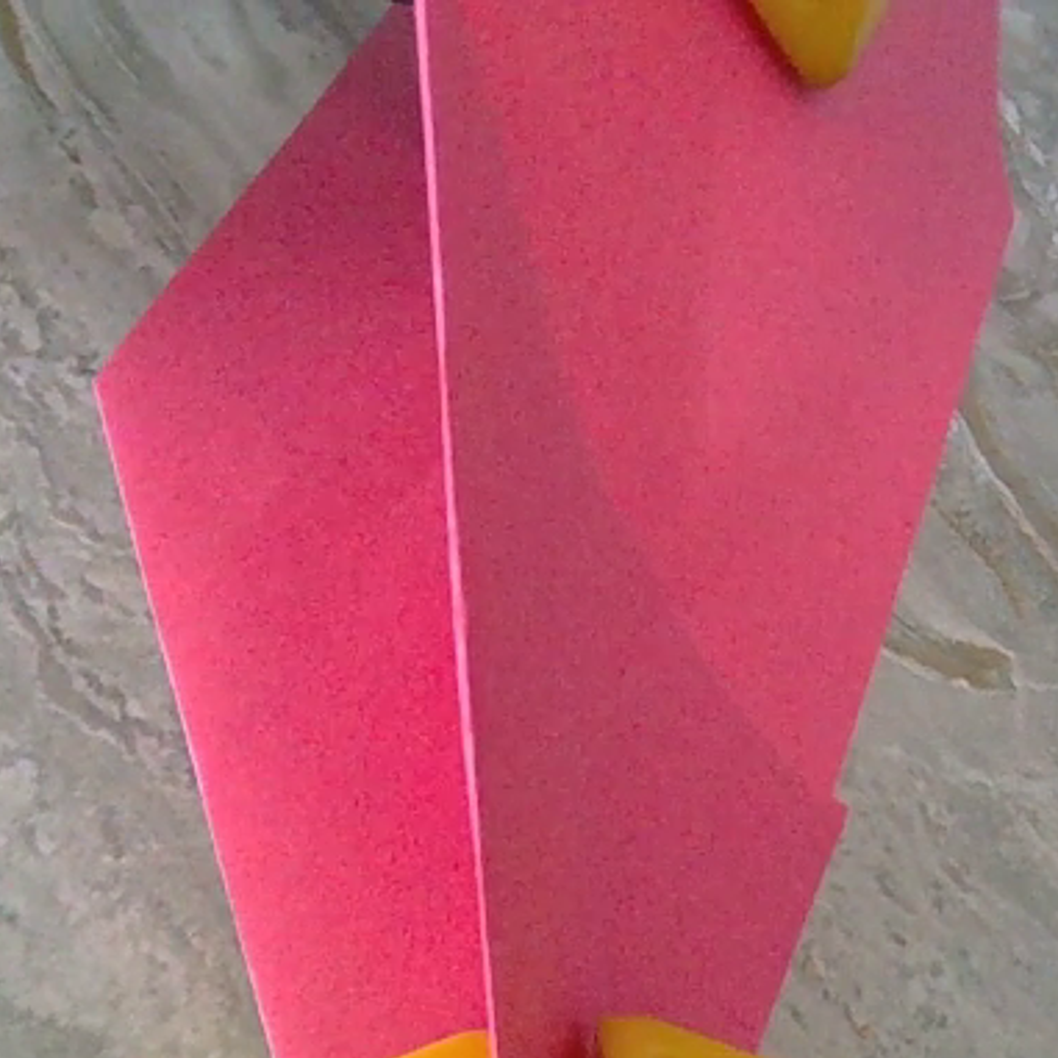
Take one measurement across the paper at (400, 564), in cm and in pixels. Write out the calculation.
Actual span ~ 8.6 cm
Opposite edges: (124, 487), (862, 694)
Span in the image = sqrt((862 - 124)**2 + (694 - 487)**2) = 766 px
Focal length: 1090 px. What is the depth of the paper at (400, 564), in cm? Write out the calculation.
Distance from the camera = focal length * actual span / span in the image = 1090 * 8.6 / 766 = 12.2 cm
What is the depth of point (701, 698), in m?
0.111
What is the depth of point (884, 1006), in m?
0.115
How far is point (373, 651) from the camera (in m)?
0.115
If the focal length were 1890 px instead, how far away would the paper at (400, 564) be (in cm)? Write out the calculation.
Distance from the camera = focal length * actual span / span in the image = 1890 * 8.6 / 766 = 21.2 cm
